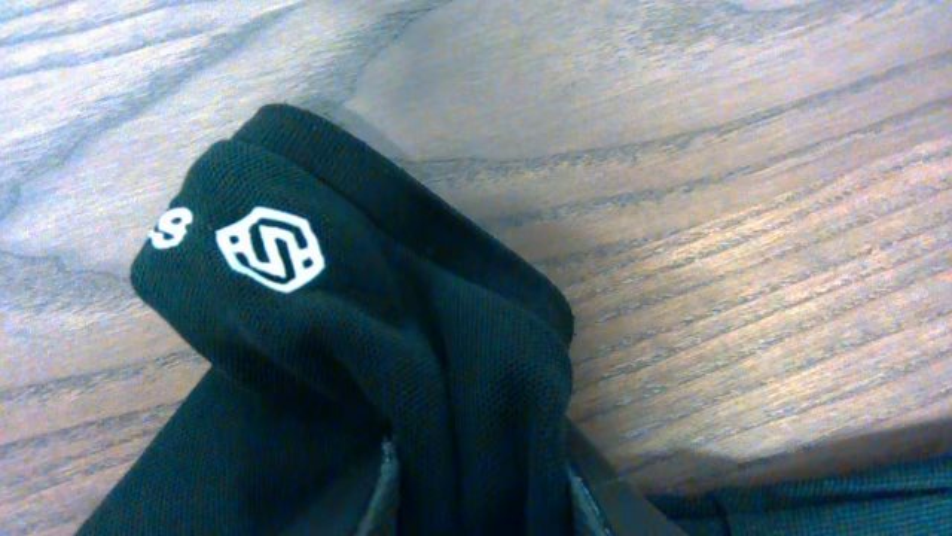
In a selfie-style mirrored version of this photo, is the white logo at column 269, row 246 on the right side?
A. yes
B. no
A. yes

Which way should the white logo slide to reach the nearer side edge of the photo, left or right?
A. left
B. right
A. left

